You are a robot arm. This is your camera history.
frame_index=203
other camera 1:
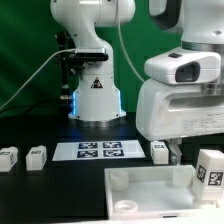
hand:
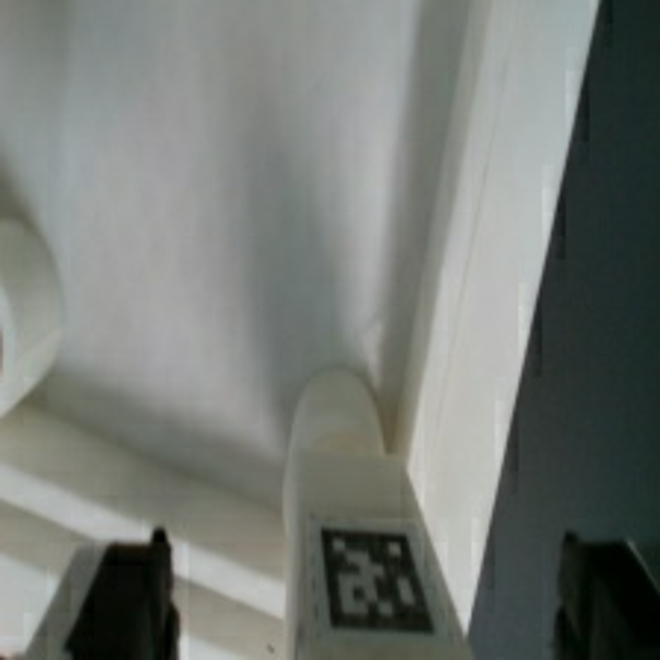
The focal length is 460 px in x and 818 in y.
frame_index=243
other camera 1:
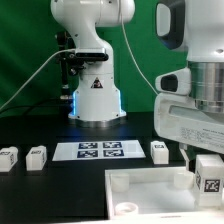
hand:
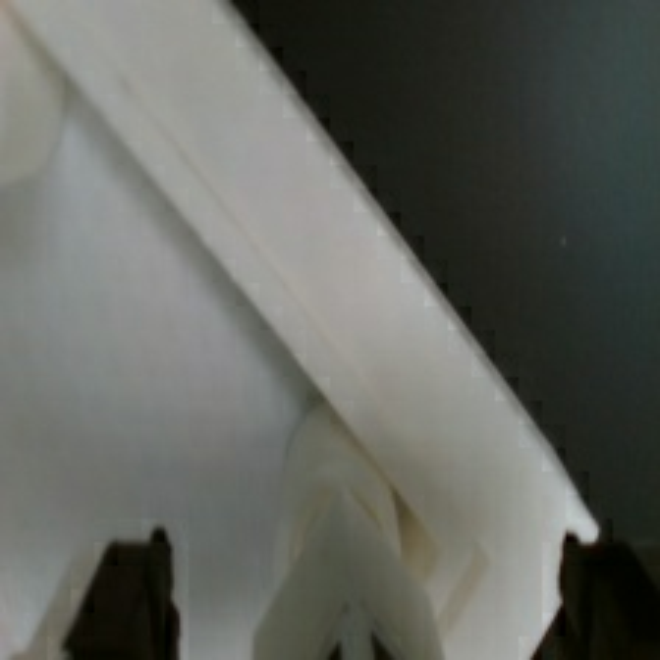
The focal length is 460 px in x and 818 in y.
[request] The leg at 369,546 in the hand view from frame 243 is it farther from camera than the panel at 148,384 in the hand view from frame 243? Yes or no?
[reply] no
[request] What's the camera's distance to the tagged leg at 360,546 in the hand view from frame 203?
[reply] roughly 100 mm
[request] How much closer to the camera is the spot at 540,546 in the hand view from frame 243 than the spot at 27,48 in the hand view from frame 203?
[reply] 31 mm
